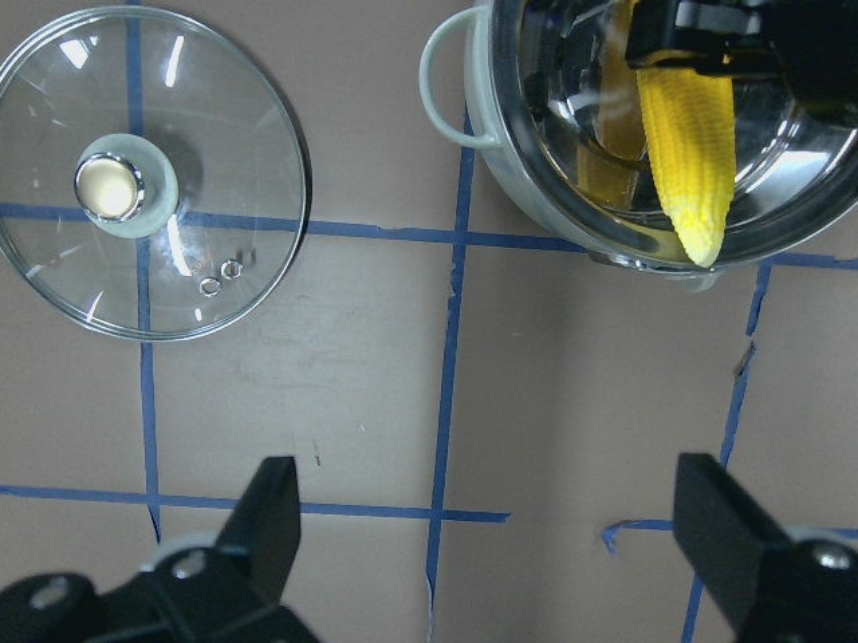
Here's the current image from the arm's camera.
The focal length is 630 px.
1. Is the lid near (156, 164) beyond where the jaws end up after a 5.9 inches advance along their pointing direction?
Yes.
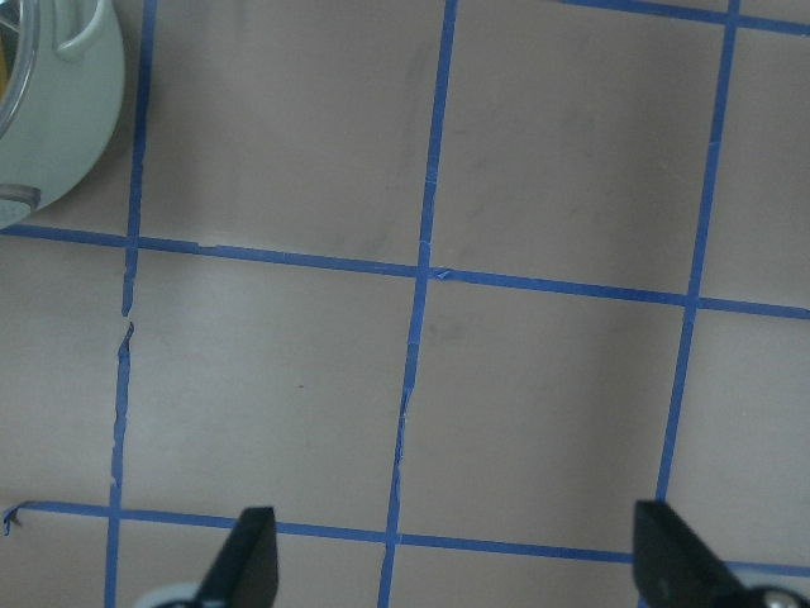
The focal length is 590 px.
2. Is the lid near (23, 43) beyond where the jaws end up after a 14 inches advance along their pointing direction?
No.
